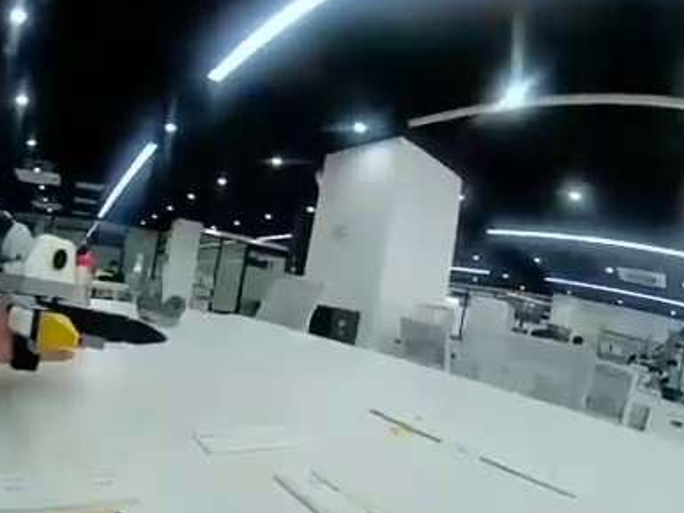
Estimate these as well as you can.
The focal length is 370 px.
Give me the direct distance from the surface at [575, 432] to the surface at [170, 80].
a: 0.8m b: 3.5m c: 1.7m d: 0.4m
b
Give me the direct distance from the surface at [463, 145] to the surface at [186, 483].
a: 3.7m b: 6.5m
a
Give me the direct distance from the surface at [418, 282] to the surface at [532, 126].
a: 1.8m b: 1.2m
a
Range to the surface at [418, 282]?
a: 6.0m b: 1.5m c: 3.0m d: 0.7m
c
